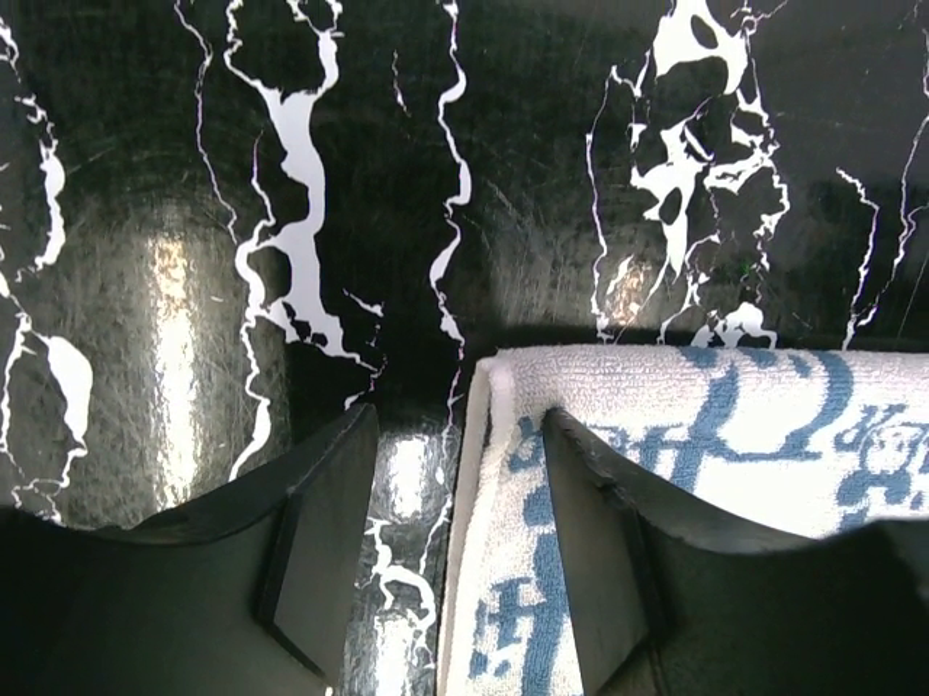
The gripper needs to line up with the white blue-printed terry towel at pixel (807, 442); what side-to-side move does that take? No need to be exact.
right 4 in
